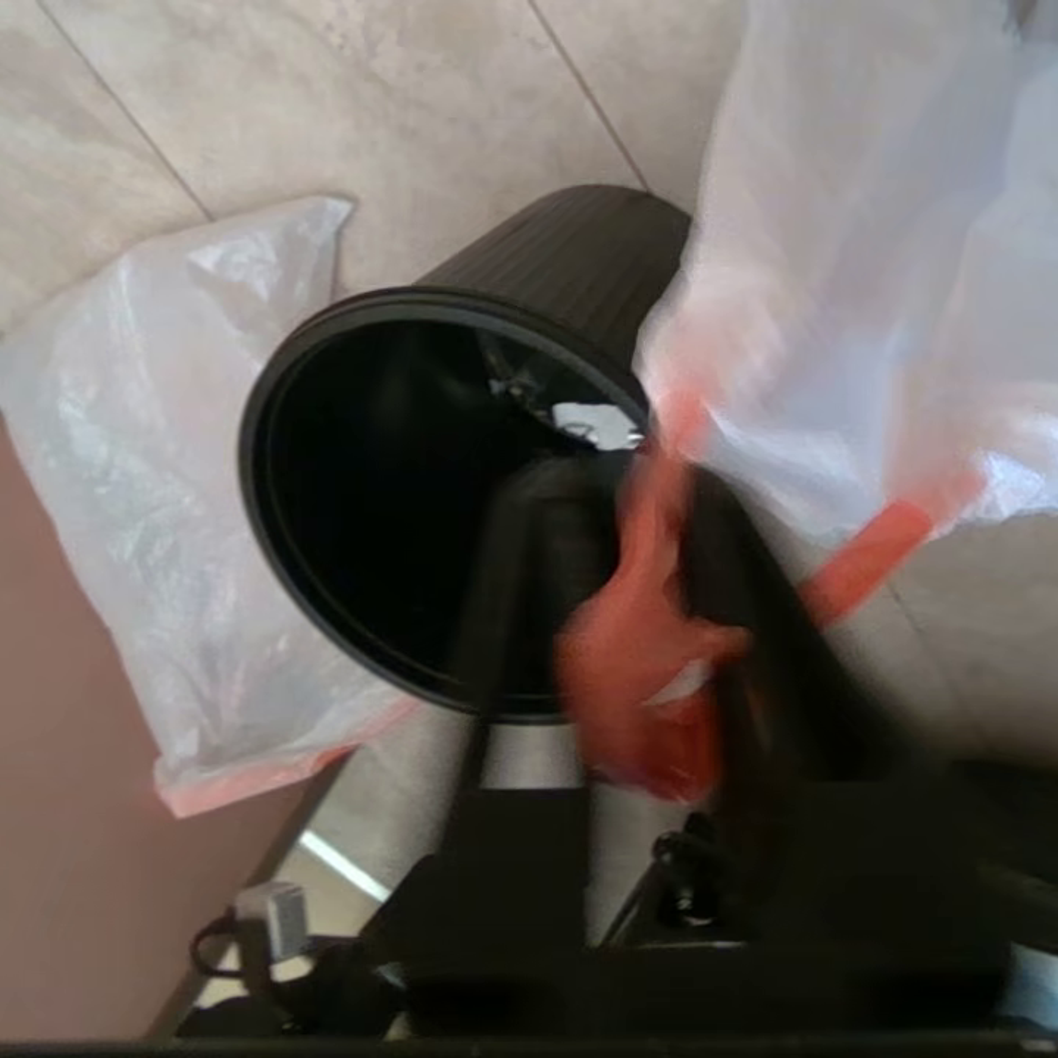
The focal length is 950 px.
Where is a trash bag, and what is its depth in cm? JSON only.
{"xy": [118, 376], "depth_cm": 74.8}
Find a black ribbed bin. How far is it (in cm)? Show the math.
Pixel: (412, 387)
Edges: (312, 620), (591, 187)
Size in the image = sqrt((591 - 312)^2 + (620 - 187)^2) = 515 px
Actual size ≈ 31.0 cm
Depth = focal length * actual size / size in the image = 950 * 31.0 / 515 = 57.2 cm
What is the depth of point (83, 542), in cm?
82.8
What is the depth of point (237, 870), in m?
0.882
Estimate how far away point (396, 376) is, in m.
0.599
